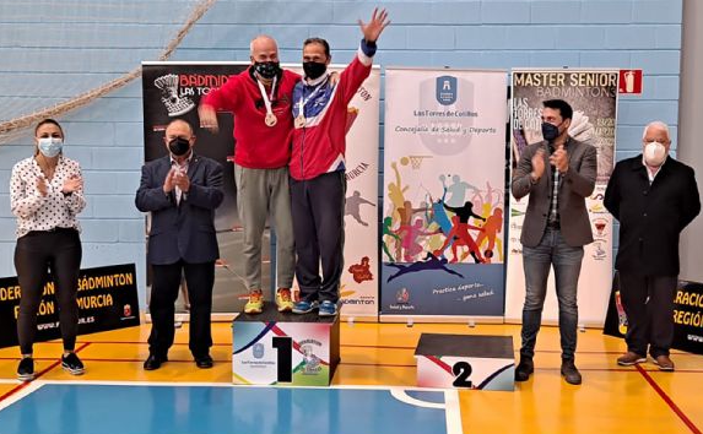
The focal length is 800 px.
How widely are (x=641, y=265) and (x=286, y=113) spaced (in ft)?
7.67

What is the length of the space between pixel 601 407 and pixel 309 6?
399cm

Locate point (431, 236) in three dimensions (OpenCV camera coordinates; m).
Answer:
(0.63, 0.15, 6.33)

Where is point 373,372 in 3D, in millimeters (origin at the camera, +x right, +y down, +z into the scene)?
(134, 941, 4874)

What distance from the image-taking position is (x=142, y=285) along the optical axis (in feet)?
22.4

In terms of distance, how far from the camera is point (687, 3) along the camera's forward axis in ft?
21.3

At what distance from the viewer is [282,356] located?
4.58 m

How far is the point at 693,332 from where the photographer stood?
213 inches

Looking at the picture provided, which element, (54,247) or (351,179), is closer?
(54,247)

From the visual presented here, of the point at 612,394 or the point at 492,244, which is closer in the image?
the point at 612,394

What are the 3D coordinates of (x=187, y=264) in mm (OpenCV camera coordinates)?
(-977, 281, 4775)

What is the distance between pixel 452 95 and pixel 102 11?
2.91 m

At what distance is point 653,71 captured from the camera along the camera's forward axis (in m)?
6.49

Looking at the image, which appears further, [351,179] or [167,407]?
[351,179]

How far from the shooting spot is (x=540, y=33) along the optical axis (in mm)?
6535

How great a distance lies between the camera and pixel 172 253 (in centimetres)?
473

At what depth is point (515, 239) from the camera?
6.29 meters

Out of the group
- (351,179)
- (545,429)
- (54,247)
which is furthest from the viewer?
(351,179)

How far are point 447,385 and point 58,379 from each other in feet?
7.40

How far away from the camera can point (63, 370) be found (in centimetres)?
486

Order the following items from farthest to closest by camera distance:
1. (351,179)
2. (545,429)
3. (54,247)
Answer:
(351,179) → (54,247) → (545,429)

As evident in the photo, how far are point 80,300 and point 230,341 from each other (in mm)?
1171

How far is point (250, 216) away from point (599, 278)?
2940 millimetres
